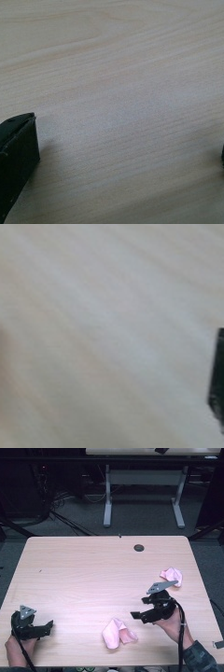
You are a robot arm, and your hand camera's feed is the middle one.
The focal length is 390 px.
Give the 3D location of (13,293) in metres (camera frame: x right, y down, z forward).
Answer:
(-0.057, -0.025, 0.220)

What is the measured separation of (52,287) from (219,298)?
9.0cm

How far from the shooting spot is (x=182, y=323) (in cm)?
21.2

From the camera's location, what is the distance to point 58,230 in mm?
241

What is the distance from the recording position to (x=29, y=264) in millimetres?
229

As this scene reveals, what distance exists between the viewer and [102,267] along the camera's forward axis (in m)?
0.228

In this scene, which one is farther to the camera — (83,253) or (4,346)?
(83,253)

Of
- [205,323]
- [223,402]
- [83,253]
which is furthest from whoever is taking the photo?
[83,253]

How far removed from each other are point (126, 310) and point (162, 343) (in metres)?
0.026

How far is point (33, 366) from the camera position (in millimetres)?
201

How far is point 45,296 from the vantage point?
0.219 meters

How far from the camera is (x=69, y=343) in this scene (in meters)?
0.207

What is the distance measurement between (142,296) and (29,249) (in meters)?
0.075

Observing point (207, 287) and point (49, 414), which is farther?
point (207, 287)

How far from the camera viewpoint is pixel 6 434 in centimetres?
18.5

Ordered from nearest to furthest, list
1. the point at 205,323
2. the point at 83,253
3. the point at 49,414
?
1. the point at 49,414
2. the point at 205,323
3. the point at 83,253

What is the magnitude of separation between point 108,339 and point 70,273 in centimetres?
4.8

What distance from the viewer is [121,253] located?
232mm

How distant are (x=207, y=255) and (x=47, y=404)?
12.2cm

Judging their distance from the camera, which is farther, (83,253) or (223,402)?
(83,253)

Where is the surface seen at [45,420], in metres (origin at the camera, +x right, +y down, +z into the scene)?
(-0.032, 0.041, 0.188)

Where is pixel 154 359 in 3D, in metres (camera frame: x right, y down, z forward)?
(0.020, 0.012, 0.203)

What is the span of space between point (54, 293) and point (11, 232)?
56mm
